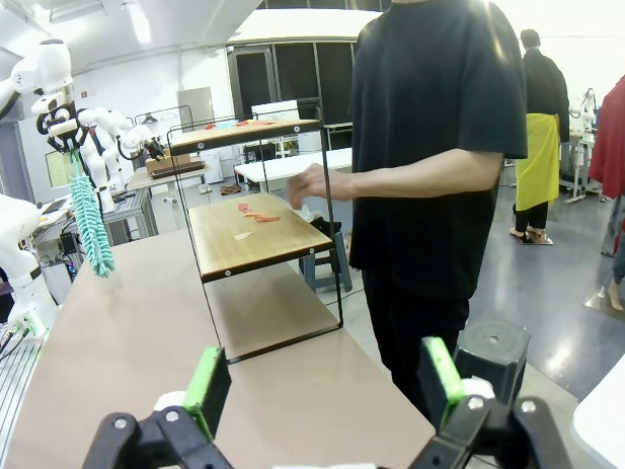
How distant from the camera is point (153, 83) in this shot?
18.296 ft

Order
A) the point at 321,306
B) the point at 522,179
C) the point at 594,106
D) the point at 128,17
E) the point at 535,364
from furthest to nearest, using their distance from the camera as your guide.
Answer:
the point at 128,17, the point at 594,106, the point at 522,179, the point at 535,364, the point at 321,306

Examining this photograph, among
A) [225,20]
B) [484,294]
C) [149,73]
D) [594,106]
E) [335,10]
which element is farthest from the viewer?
[335,10]

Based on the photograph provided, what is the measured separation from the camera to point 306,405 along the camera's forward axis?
44.8 centimetres

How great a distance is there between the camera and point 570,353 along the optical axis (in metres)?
1.371

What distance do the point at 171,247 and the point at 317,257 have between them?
1.439 metres

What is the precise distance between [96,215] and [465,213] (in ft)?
2.813

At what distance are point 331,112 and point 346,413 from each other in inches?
297.14

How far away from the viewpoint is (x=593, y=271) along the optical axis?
1965 mm

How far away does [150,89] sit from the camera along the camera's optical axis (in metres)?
5.585

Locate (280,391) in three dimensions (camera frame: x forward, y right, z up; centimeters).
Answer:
(47.9, -4.6, -22.1)

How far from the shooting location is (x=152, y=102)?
18.638ft

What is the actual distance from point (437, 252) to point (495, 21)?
0.429 m

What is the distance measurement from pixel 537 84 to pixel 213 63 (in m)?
5.546

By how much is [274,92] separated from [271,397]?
685.7 centimetres

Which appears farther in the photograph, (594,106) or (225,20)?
(225,20)

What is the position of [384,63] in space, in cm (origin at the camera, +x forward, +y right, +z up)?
(62.3, 13.5, 32.2)

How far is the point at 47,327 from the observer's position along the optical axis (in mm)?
880

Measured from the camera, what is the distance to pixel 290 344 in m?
0.576

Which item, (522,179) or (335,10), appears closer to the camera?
(522,179)

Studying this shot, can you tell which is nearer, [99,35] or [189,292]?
[189,292]

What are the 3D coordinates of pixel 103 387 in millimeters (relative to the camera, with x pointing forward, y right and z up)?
(494, -345, -249)

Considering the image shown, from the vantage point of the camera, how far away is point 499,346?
3.514 feet
